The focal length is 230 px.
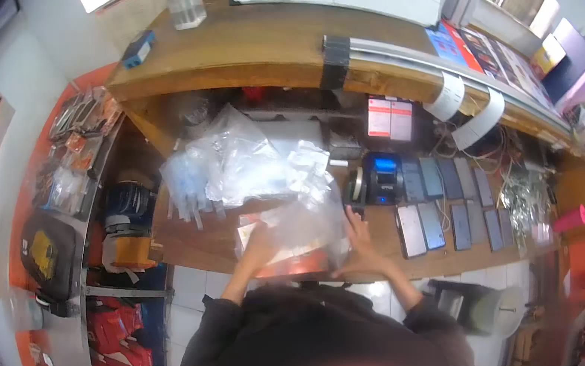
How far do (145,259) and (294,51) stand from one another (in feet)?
4.78

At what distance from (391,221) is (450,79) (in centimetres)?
45.2

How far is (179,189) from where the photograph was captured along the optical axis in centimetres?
69.6

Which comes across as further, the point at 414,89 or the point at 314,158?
the point at 314,158

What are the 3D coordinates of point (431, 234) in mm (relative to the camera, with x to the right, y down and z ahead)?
(443, 165, 626)

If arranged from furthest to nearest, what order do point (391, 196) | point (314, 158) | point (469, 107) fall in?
point (314, 158) > point (391, 196) > point (469, 107)

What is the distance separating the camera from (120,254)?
1.14 meters

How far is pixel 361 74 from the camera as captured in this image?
1.257 ft

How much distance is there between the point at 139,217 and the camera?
1.24m

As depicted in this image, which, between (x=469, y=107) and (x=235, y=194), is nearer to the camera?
(x=469, y=107)

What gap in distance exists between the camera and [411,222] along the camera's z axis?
647mm

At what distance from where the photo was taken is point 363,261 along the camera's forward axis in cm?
43.2

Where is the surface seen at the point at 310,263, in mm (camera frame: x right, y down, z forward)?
(45, 209, 570)

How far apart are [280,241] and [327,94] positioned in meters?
0.52

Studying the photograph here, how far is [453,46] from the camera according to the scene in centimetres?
42.9

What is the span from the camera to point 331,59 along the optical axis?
1.219 feet

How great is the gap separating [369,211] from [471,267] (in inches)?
18.29

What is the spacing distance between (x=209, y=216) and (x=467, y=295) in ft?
4.26

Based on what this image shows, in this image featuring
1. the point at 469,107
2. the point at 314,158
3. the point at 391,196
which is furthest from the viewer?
the point at 314,158

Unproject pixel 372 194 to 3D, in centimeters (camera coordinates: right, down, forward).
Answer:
(23.1, 3.3, 64.3)

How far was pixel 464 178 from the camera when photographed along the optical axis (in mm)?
702

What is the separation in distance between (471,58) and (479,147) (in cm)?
44.1

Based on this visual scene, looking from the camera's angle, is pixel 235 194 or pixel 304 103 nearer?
pixel 235 194
